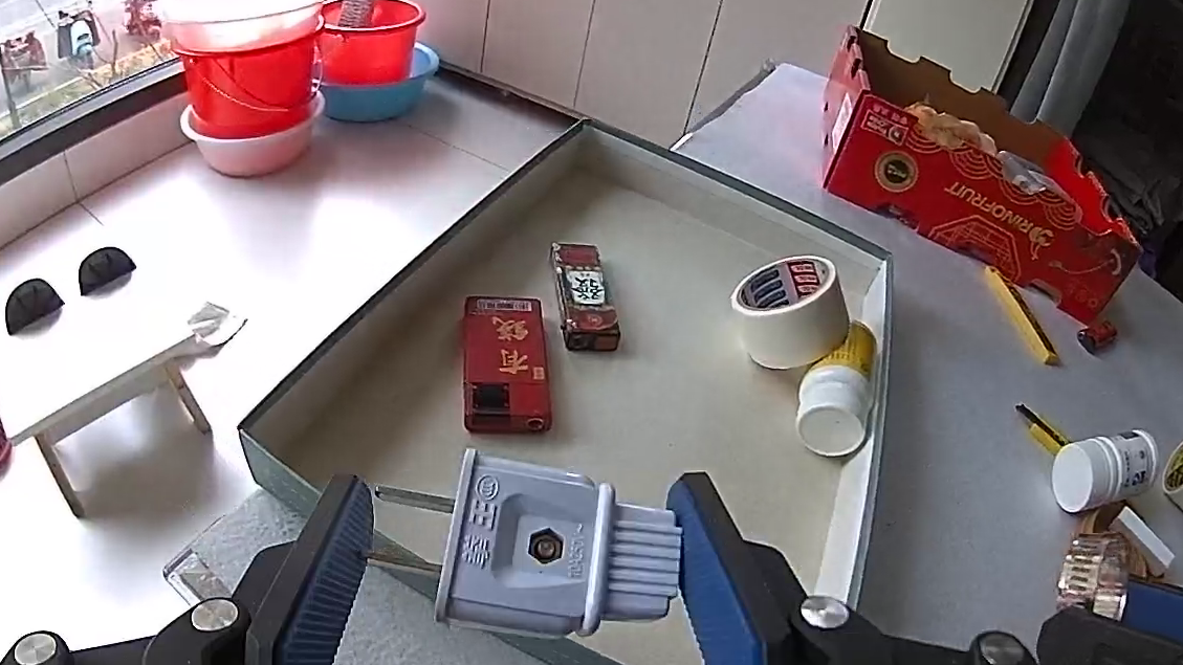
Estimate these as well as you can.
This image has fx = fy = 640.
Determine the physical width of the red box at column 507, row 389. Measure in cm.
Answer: 3.3 centimetres
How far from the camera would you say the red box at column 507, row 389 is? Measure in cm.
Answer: 25.0 centimetres
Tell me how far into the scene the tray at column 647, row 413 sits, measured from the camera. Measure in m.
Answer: 0.265 metres
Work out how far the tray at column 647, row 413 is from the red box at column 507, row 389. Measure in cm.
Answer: 6.1 centimetres
